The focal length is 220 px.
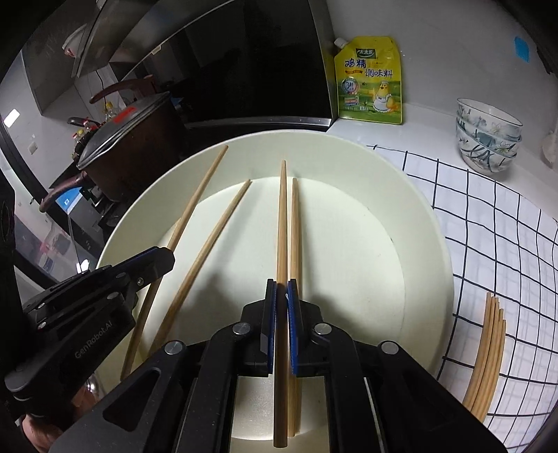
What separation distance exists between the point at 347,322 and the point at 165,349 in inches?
4.79

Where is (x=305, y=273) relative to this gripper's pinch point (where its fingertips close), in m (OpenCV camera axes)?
(0.019, -0.007, 0.041)

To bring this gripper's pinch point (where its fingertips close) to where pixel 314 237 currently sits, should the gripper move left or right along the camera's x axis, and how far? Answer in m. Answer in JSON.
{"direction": "right", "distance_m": 0.029}

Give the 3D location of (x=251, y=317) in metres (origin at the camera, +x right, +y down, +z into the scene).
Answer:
(-0.013, 0.035, 0.089)

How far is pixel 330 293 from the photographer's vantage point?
0.513ft

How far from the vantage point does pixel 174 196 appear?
0.234 meters

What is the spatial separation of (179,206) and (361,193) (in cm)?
21.0

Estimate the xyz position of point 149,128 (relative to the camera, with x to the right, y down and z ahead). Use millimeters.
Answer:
(-174, -146, 219)

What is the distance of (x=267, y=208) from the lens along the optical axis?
223 mm

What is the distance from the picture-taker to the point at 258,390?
0.123 meters

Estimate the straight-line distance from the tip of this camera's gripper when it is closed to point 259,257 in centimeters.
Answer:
6.7

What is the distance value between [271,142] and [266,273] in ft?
0.453

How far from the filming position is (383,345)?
0.210ft

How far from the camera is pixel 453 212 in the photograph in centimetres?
18.9

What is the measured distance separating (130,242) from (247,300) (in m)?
0.154

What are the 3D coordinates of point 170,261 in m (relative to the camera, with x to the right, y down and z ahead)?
(-0.080, 0.018, 0.142)

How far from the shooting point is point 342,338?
70 mm

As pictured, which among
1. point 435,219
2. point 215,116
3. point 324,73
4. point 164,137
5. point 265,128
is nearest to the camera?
point 435,219

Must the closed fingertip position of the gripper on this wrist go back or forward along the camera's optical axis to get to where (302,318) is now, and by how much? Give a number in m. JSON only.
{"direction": "back", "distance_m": 0.041}

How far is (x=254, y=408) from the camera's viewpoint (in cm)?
11.5

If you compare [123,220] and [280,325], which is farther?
[123,220]

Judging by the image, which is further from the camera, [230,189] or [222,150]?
[230,189]

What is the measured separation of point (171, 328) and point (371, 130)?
410mm

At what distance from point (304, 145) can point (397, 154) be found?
0.478 ft

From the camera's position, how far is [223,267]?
0.193 metres

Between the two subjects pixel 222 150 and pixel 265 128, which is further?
pixel 265 128

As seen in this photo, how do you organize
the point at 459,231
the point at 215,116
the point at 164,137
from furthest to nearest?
the point at 215,116
the point at 164,137
the point at 459,231
